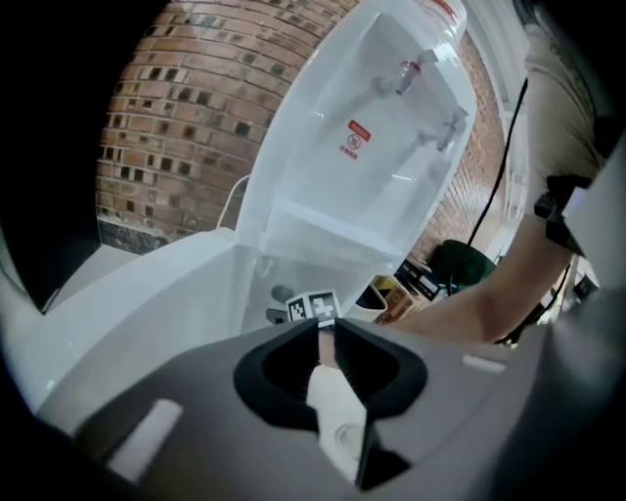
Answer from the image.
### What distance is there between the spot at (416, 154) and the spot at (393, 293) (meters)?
around 0.502 m

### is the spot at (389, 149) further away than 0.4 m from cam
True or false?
false

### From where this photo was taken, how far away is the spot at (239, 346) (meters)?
around 0.062 m

